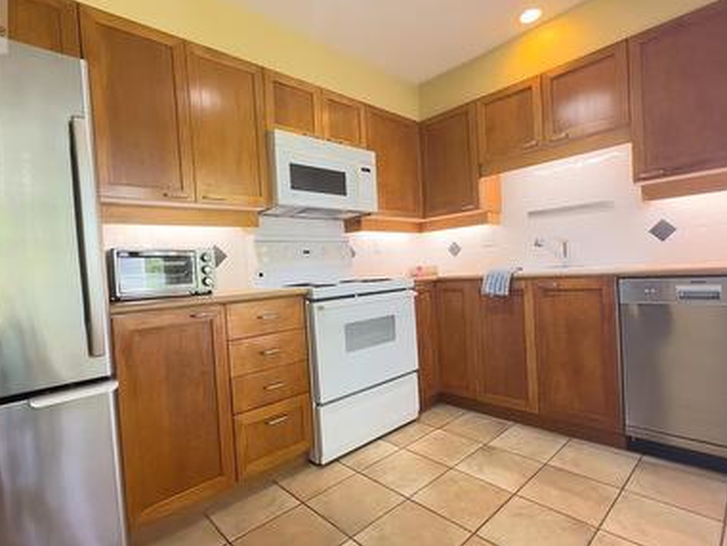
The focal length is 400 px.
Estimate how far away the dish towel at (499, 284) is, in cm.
248.8
